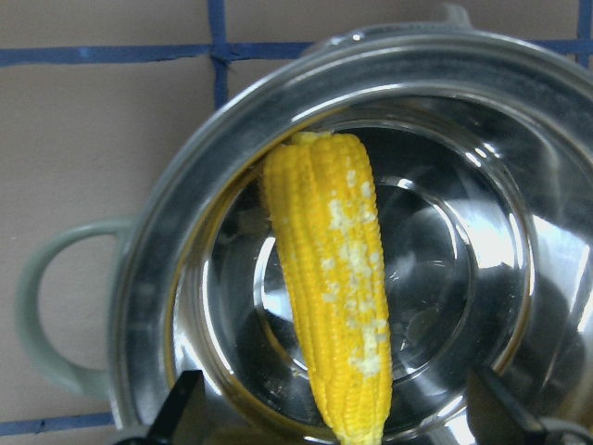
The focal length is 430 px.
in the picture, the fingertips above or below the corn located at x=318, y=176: Below.
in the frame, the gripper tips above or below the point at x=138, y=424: Above.
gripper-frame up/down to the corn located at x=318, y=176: 7.5 cm up.
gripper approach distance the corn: 3.4 cm.
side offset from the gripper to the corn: 0.4 cm left.
